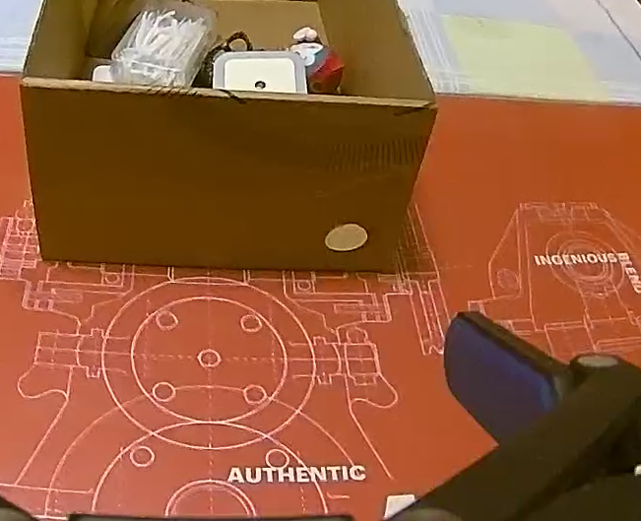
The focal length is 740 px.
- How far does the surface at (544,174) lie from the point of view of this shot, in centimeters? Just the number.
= 56.0
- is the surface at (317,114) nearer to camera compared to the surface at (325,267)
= yes
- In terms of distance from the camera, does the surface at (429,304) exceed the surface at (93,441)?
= yes
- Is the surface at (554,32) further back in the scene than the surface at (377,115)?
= yes
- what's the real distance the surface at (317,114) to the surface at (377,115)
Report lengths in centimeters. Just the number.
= 3.1
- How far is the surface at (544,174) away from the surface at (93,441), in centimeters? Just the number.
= 38.9
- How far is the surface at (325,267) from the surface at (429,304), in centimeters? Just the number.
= 6.9
